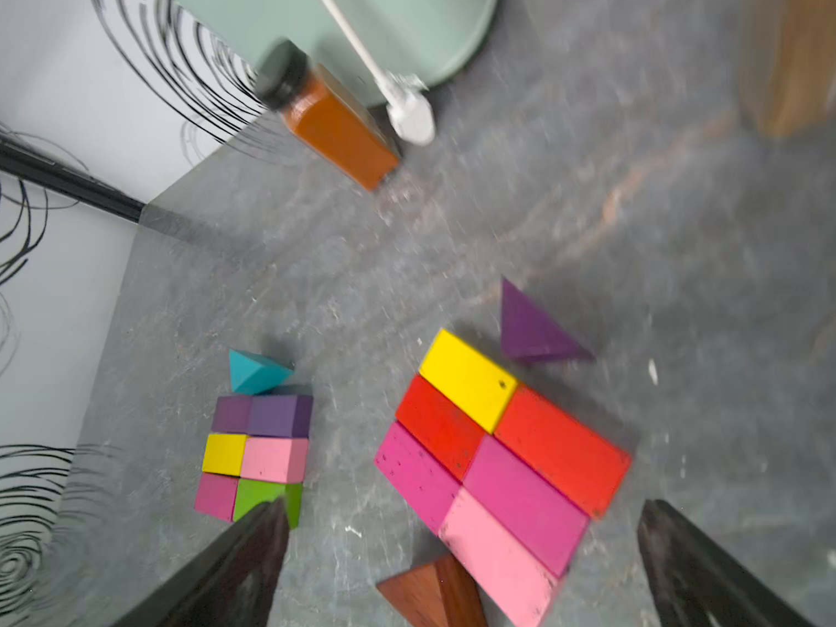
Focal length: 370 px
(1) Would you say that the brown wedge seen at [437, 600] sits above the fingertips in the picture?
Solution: No.
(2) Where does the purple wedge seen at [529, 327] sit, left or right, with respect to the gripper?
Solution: I'd say right.
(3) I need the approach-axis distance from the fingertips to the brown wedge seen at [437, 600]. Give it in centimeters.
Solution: Around 3.6 cm forward.
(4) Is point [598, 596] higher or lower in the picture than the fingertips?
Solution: Point [598, 596] is lower in the picture.
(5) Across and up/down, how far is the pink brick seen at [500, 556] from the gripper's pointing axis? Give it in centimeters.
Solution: Move 1.7 cm right and 9.2 cm down.
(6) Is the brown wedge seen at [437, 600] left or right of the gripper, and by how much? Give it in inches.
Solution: Best guess: 0.5 in left.
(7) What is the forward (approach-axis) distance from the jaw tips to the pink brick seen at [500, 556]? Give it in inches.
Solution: Still 1.9 in.
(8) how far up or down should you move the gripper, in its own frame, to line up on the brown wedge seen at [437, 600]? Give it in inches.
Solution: You'd move 4.1 in down.
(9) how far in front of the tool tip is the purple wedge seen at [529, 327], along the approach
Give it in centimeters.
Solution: It's 10.0 cm.
